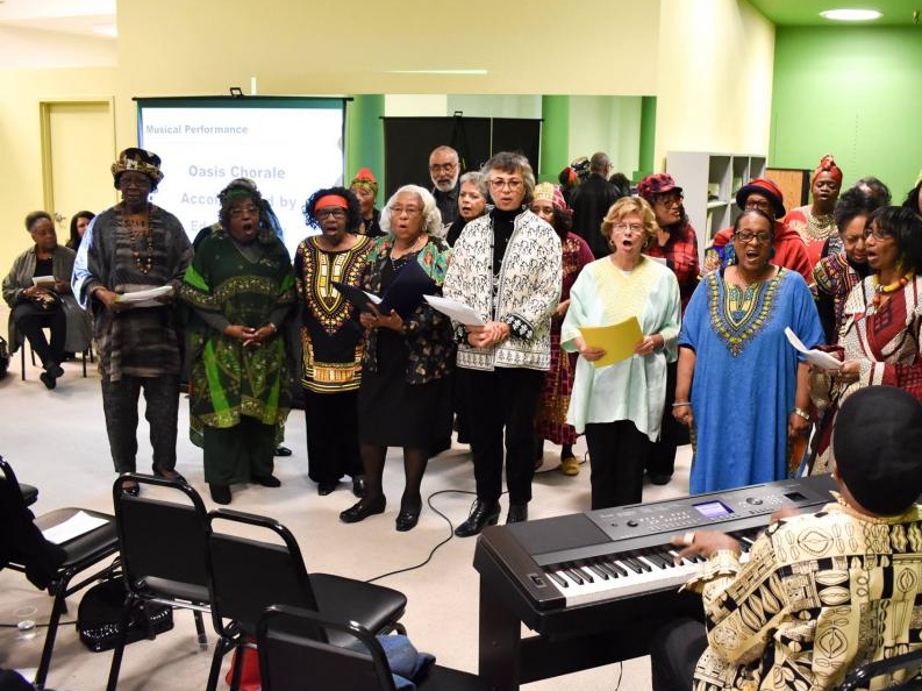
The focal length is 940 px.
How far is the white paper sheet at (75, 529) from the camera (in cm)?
301.5
